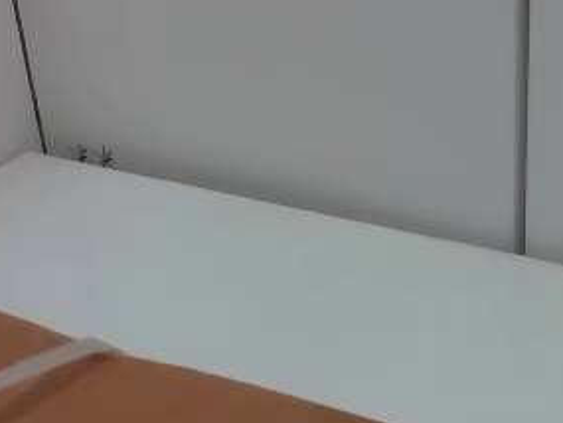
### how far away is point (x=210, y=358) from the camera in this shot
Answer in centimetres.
65.7

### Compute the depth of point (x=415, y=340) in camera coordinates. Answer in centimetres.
64.9

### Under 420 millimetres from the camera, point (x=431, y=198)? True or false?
false

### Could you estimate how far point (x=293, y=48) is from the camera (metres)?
0.768

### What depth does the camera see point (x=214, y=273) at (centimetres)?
74.1

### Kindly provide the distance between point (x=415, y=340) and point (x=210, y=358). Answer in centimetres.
11.2

